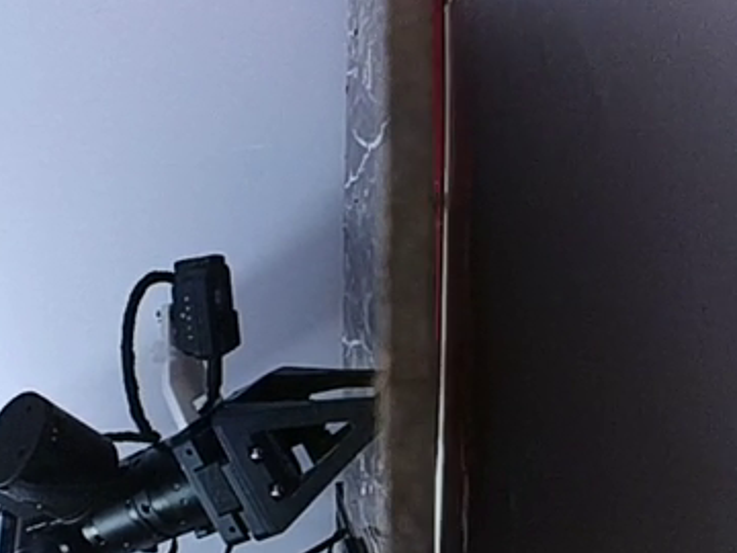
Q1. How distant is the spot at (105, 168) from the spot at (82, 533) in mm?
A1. 451 millimeters

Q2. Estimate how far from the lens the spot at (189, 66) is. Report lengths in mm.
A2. 733 millimeters

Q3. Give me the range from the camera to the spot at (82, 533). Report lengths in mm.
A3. 383 millimeters

